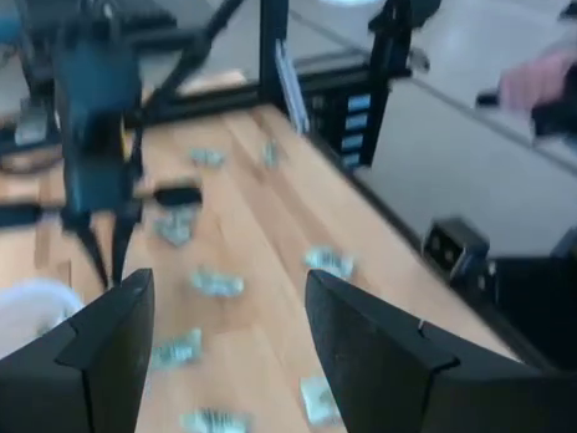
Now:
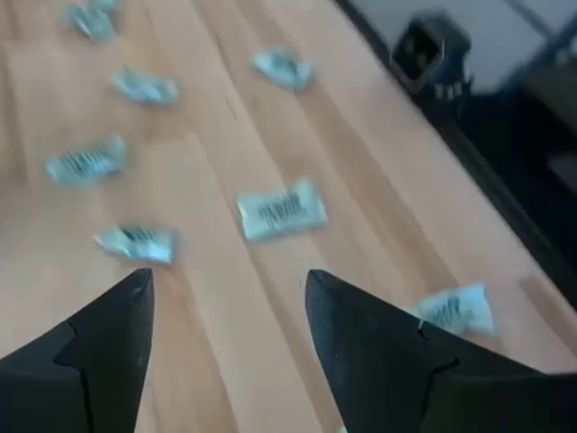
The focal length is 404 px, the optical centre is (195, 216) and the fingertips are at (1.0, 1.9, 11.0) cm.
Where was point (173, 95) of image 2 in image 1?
[238, 288]
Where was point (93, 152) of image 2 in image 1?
[177, 343]
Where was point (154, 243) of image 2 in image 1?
[229, 426]
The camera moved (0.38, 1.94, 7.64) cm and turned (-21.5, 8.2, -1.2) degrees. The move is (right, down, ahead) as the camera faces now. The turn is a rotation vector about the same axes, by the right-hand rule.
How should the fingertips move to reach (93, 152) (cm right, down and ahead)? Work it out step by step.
Same point in image 1: (177, 343)
Lens distortion: small
With the camera's turn undone = (177, 343) rotated by (21.5, -8.2, 1.2) degrees = (119, 187)
Shift in y = 187 - 152 = 35 px
Pixels from centre = 187 - 216 = -29 px
Depth = (focal length * move down - pixels from centre * move ahead) / shift = (404 * 1.94 - (-29) * 7.64) / 35 = (783.76 - (-221.56)) / 35 = 1005.32 / 35 = 28.7 cm
Right of the camera = (x - centre x) * depth / focal length = (93 - 195) * 28.7 / 404 = -7.2 cm
Down from the camera = (y - centre y) * depth / focal length = (152 - 216) * 28.7 / 404 = -4.5 cm
From the fingertips = (right, down, depth) - fingertips = (-7.2, -4.5, 28.7) - (1.0, 1.9, 11.0) = (-8.2, -6.4, 17.7) cm
Between the fingers? no
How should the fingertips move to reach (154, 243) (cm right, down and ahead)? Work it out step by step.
Same point in image 1: (229, 426)
Lens distortion: small, but the shift is too small to rely on once the turn is undone
Estimated depth: about 25.9 cm
Right of the camera = (x - centre x) * depth / focal length = (154 - 195) * 25.9 / 404 = -2.6 cm
Down from the camera = (y - centre y) * depth / focal length = (243 - 216) * 25.9 / 404 = 1.7 cm
From the fingertips = (right, down, depth) - fingertips = (-2.6, 1.7, 25.9) - (1.0, 1.9, 11.0) = (-3.6, -0.2, 14.9) cm
Between the fingers? no
